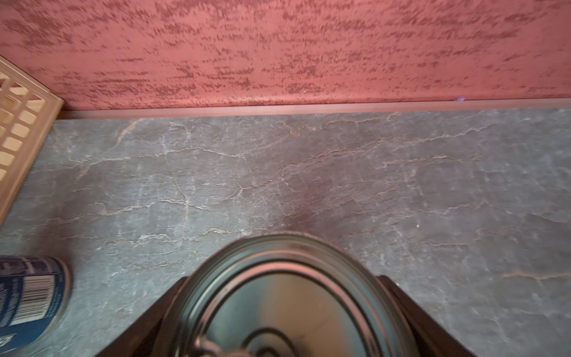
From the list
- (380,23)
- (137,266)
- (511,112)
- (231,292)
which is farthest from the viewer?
(511,112)

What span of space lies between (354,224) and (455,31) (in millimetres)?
220

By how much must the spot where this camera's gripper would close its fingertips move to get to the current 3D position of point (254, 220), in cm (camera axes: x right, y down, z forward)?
(-3.3, -0.1, 14.1)

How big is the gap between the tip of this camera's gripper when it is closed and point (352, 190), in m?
0.169

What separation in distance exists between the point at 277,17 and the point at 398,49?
0.468 feet

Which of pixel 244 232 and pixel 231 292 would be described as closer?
pixel 231 292

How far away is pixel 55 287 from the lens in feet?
0.693

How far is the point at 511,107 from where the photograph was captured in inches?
10.71

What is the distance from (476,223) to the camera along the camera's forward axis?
214 mm

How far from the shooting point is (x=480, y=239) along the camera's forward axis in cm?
20.9

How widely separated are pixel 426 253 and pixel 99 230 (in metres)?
0.380

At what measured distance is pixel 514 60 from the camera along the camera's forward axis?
0.238m

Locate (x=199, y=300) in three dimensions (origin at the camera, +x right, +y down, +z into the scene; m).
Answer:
(-0.028, 0.039, 0.067)

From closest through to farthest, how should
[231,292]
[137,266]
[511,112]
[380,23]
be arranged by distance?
[231,292]
[380,23]
[137,266]
[511,112]

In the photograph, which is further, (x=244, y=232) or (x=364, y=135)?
(x=364, y=135)

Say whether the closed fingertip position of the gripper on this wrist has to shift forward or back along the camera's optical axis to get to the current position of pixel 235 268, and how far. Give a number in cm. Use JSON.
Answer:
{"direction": "back", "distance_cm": 2.8}

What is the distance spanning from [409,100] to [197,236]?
1.132 ft

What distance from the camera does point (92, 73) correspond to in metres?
0.281

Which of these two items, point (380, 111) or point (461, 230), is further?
point (380, 111)

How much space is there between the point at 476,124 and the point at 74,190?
536 mm

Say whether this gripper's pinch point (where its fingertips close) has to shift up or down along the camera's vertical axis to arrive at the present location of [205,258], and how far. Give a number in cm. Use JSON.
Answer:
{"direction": "down", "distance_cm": 3.7}

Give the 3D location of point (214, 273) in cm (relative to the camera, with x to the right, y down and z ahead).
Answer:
(-2.3, 3.1, 6.8)

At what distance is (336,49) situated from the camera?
0.774ft

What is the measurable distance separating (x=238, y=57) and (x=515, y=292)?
371 mm

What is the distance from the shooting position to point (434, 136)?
25.4cm

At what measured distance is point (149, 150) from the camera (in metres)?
0.284

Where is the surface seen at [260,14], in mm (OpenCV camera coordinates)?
(-22, -154, 206)
